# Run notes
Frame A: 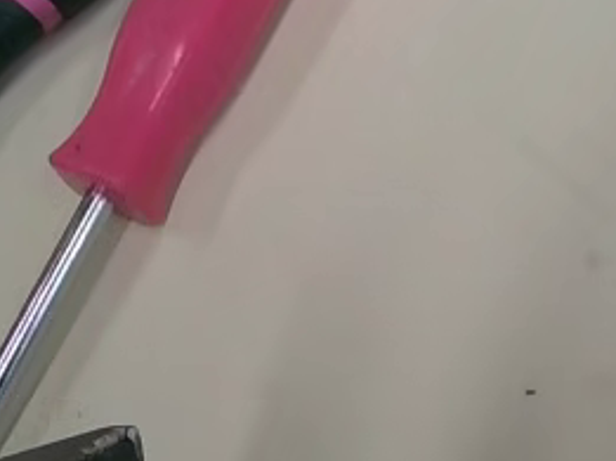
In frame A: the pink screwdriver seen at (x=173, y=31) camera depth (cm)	16.6
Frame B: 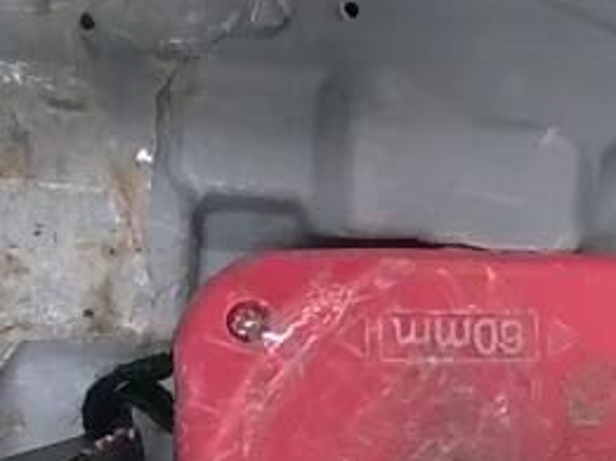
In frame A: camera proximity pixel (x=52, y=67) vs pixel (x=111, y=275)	pixel (x=111, y=275)
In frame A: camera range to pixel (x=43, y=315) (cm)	16.3
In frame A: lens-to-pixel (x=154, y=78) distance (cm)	16.5
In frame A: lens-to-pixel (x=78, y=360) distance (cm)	15.8
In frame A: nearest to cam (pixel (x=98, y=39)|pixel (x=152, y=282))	pixel (x=152, y=282)
